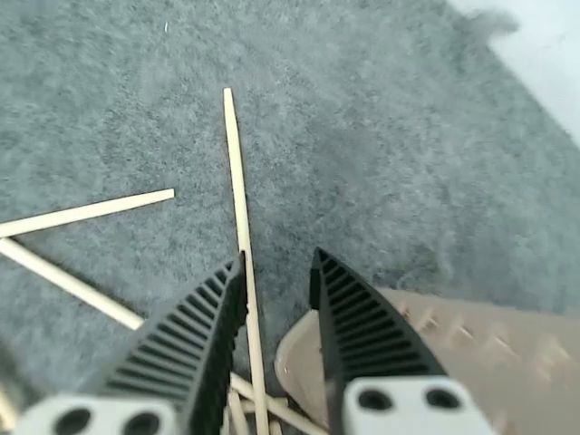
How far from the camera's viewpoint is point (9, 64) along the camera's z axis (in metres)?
0.18

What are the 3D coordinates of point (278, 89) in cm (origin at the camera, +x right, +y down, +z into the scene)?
(-0.6, -7.1, 22.1)

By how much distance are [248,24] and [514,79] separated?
188mm

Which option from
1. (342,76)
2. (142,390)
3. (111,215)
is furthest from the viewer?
(342,76)

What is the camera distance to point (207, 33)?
21.1 centimetres

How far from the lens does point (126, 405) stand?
0.07 m

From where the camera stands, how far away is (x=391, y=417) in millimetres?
71

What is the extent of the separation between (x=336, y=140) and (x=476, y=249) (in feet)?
0.36

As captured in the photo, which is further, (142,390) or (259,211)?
(259,211)

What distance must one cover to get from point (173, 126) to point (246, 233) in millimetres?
64

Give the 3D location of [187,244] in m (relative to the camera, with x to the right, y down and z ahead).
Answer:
(-0.049, 0.011, 0.198)

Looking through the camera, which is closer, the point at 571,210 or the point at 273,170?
the point at 273,170

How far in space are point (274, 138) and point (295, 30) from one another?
67mm

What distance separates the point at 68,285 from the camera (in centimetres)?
17.9

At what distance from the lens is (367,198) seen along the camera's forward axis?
23.2cm

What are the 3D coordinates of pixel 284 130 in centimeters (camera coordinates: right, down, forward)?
(-0.3, -4.9, 21.9)

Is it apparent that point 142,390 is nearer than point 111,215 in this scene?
Yes

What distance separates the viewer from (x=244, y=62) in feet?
0.71

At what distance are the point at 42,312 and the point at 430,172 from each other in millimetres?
215

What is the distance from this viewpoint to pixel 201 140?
20.5 cm

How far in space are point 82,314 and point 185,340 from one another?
11.1cm

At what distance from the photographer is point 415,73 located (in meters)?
0.26

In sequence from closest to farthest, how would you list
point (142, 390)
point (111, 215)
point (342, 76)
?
1. point (142, 390)
2. point (111, 215)
3. point (342, 76)
